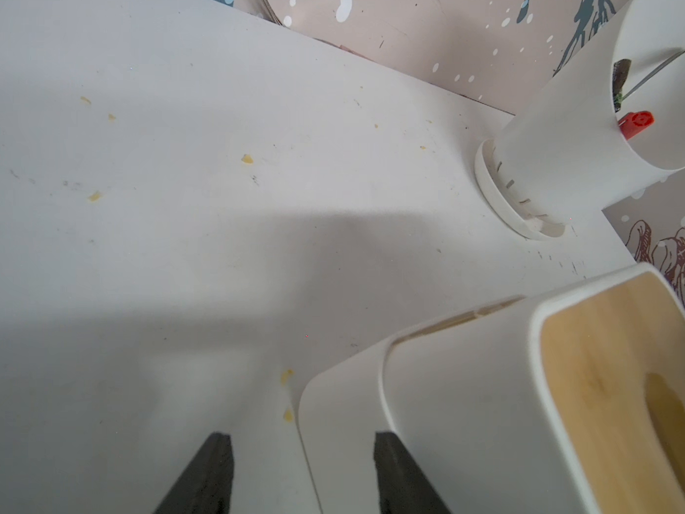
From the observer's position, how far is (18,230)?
0.12m

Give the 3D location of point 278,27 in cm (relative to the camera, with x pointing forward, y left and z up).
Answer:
(29.4, 5.9, 19.3)

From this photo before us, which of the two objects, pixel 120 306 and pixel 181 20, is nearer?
pixel 120 306

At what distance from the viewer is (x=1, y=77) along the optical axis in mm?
140

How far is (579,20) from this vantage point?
51.8 centimetres

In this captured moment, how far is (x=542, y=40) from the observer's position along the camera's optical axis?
519mm

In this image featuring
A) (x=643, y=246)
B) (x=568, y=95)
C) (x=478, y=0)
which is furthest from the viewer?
(x=643, y=246)

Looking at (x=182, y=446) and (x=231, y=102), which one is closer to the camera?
(x=182, y=446)

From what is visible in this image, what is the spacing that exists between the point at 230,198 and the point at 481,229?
23.0cm

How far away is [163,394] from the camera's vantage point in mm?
121

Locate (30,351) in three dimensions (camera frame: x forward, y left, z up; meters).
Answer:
(0.104, 0.109, -0.031)

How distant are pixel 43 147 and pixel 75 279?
0.06 meters

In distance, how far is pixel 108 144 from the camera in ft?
0.51

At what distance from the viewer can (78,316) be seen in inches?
4.59

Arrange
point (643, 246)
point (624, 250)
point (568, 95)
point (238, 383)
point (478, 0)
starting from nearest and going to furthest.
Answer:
point (238, 383) < point (568, 95) < point (478, 0) < point (624, 250) < point (643, 246)

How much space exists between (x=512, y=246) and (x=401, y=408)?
0.916 ft

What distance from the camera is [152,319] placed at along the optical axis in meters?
0.13

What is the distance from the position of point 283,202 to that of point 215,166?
0.144 ft

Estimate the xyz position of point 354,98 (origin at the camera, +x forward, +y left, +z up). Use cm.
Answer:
(30.4, -0.9, 13.5)

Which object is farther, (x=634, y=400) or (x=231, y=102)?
(x=231, y=102)

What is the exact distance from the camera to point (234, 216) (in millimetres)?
177

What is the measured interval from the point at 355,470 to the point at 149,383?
0.270 feet

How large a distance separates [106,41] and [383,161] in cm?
20.5
